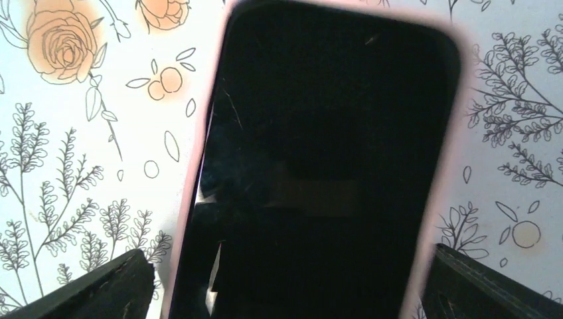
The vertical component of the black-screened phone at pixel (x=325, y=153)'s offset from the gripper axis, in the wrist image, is 3.5 centimeters up.
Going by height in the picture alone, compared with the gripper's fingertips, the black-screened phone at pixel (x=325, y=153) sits higher.
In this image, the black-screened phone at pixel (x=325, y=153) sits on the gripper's right.
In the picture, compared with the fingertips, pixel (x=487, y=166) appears higher.
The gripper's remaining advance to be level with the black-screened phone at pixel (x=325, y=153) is 1.3 centimeters.
